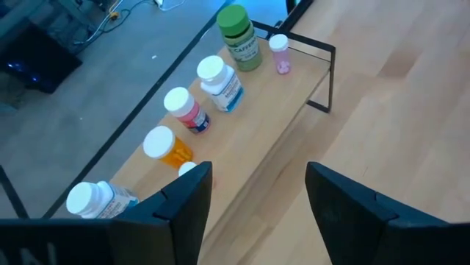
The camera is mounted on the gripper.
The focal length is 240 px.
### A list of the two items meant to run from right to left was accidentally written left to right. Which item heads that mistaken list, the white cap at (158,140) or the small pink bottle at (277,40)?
the white cap

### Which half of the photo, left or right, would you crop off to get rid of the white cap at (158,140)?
left

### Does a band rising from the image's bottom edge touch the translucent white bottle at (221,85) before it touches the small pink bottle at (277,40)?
yes

